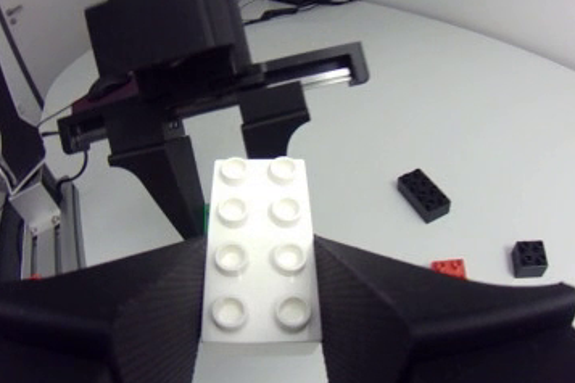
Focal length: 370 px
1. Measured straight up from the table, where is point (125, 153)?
225 millimetres.
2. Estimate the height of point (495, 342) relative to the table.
260 millimetres.
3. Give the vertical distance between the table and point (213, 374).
0 millimetres.
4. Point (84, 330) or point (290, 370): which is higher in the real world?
Point (84, 330).
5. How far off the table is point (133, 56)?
276 millimetres.
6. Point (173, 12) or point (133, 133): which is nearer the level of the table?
Point (133, 133).
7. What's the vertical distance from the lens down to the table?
306 millimetres.
